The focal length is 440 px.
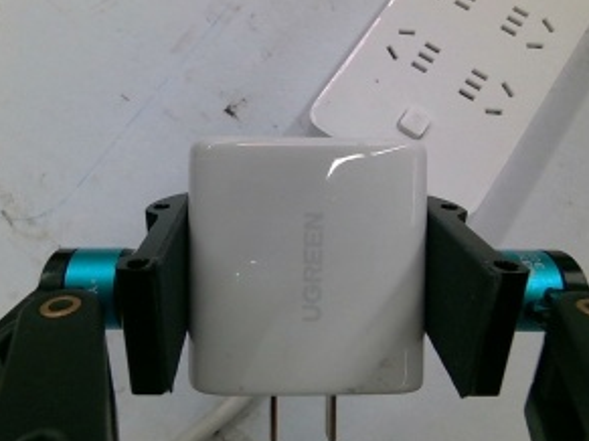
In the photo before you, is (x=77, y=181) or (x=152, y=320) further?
(x=77, y=181)

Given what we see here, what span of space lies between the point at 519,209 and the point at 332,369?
17.6 cm

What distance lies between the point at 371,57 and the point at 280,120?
55mm

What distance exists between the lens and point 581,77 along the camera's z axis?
24.8 cm

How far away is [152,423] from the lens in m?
0.193

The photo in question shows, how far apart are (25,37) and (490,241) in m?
0.275

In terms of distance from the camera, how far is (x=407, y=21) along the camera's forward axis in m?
0.217

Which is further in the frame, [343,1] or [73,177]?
[343,1]

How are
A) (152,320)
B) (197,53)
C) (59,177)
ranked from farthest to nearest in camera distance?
(197,53) → (59,177) → (152,320)

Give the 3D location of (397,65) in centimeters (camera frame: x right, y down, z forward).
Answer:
(4.8, -7.3, 21.1)

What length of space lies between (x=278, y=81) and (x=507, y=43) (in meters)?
0.113

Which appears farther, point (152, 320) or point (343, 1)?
point (343, 1)

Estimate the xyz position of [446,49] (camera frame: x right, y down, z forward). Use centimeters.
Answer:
(7.2, -8.1, 21.5)

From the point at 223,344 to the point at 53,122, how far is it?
0.644 feet

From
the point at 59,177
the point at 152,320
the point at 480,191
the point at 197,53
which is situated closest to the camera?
the point at 152,320

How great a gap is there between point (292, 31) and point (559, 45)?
0.133 meters

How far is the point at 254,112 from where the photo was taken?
234 millimetres

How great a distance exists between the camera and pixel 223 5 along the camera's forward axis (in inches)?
9.84

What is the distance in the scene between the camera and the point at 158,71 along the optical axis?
0.779 ft

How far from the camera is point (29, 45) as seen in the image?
0.238 meters

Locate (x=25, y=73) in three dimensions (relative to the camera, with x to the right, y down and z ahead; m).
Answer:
(-0.150, -0.082, 0.233)

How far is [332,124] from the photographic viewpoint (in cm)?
20.1

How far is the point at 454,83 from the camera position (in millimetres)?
210
